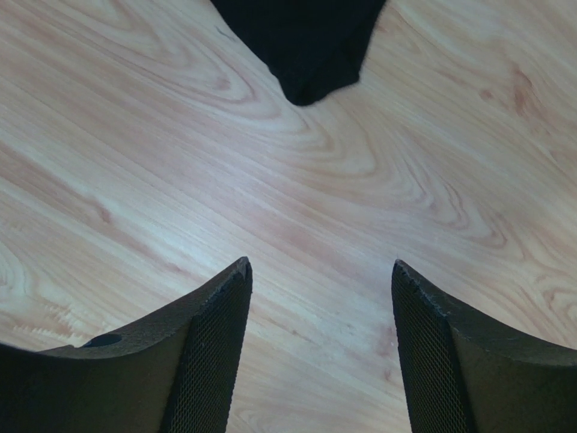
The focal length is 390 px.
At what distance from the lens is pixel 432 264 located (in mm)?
255

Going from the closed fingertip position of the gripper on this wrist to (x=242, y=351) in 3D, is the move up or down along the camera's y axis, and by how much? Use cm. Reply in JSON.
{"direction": "down", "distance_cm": 7.7}

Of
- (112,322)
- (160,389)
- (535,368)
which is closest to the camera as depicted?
(535,368)

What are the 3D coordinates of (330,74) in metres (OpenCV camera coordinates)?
(0.024, -0.078, 0.215)

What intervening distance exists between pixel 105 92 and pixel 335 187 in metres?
0.15

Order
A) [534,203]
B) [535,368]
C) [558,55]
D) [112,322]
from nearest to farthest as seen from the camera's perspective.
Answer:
1. [535,368]
2. [558,55]
3. [534,203]
4. [112,322]

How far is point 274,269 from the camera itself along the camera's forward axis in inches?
10.40

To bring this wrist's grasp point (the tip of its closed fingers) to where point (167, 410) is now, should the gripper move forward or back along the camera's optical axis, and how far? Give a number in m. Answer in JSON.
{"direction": "back", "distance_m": 0.076}

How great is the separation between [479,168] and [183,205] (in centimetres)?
19.0

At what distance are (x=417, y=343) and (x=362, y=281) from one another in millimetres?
157

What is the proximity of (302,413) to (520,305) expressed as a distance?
0.18 m

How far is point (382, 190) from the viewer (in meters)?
0.24

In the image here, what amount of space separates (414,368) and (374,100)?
0.17 metres

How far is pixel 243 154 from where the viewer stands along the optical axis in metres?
0.24

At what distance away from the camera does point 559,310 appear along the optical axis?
25.6 centimetres

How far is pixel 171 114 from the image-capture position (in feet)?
0.80

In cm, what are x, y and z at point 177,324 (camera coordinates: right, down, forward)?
(-2.5, 2.4, 8.9)

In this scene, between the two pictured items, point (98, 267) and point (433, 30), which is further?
point (98, 267)

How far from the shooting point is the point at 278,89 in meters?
0.23

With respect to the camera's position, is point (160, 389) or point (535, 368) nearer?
point (535, 368)

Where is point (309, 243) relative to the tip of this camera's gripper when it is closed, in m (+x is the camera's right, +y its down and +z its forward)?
(0.002, -0.002, 0.109)

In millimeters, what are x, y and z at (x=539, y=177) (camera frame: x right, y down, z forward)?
(159, -25, 234)

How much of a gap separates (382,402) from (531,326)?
122 millimetres

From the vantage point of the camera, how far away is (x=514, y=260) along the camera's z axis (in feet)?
0.82

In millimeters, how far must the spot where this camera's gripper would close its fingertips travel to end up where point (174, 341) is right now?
78

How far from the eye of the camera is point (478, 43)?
0.22 metres
